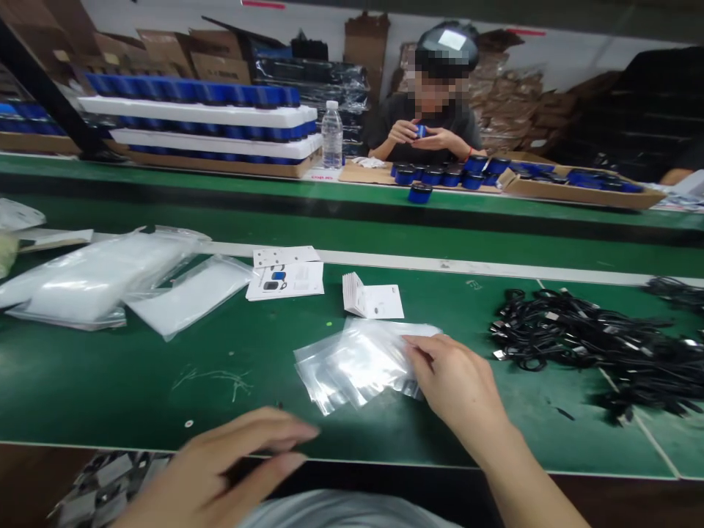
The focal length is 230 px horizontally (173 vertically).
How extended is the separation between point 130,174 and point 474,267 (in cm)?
97.9

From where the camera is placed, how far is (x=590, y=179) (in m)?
0.723

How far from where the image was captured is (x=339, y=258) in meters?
0.400

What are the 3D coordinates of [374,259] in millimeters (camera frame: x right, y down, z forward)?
(41, -10, 409)

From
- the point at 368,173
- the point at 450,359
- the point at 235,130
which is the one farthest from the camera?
the point at 368,173

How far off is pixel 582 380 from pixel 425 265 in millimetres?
275

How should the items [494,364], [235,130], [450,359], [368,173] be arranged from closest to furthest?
1. [450,359]
2. [494,364]
3. [235,130]
4. [368,173]

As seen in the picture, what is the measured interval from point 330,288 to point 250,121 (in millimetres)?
615

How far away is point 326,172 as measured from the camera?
2.536 feet

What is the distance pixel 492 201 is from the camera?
67.6 centimetres

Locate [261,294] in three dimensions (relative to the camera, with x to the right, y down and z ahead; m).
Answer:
(-0.129, 0.058, 0.337)

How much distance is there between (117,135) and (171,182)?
19.5cm

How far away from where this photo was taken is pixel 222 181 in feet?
2.336

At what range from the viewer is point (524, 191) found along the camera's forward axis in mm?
664

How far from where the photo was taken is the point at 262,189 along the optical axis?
0.727 meters

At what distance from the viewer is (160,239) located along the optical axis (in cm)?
35.8

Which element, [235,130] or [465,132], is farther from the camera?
[465,132]

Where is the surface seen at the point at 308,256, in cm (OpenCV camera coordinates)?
(-7.4, -1.8, 39.9)

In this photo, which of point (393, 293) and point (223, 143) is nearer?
point (393, 293)

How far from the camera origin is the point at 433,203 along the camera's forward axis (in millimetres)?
644

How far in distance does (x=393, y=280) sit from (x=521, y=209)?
566mm

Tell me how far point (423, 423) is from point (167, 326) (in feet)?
1.055

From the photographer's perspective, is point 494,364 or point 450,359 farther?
point 494,364
